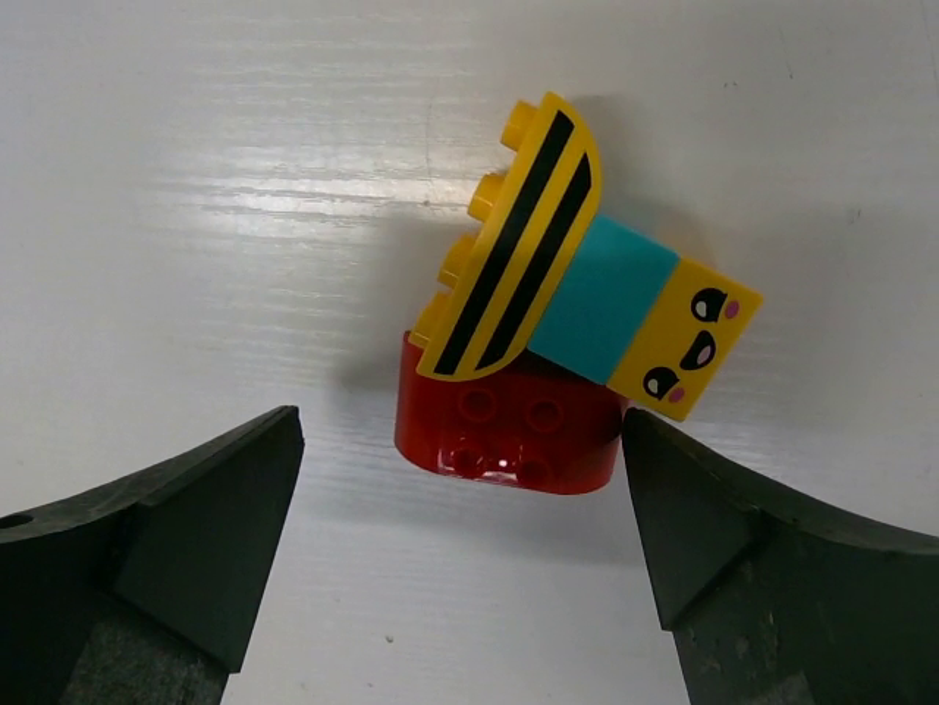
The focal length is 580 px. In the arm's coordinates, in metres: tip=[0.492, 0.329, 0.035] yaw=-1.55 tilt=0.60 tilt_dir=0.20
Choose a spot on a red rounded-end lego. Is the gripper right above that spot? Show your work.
Red rounded-end lego: pixel (533, 426)
Spot straight below the gripper: (459, 422)
Gap right in the image ≈ 0.019 m
Gap up in the image ≈ 0.004 m
Image right, in the arm's axes = (cos(yaw), sin(yaw)) = (cos(-1.55), sin(-1.55)) = (0.021, -1.000)
Image up, in the arm's axes = (-sin(yaw), cos(yaw)) = (1.000, 0.021)
Move = gap right × image right + gap up × image up = 0.019 × (0.021, -1.000) + 0.004 × (1.000, 0.021) = (0.004, -0.019) m
Target = tip + move = (0.492, 0.329) + (0.004, -0.019) = (0.496, 0.310) m
Distance to move = √(0.004² + (-0.019)²) = 0.019 m
Lined up (within 0.02 m)? 0.019 < 0.02, so yes
